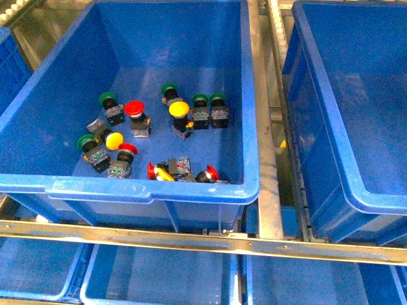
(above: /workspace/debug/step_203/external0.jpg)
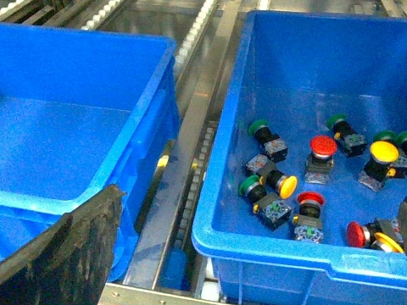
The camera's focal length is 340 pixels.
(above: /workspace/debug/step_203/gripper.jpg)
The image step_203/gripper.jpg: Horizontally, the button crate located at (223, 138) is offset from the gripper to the left.
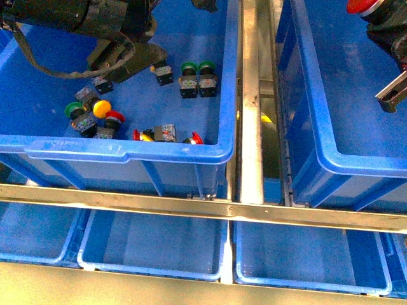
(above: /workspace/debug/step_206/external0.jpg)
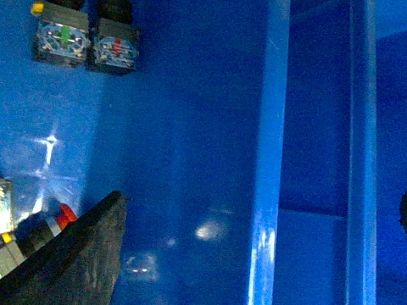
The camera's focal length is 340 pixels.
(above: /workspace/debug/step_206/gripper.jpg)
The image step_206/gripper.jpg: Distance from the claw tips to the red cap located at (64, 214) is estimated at 199 mm.
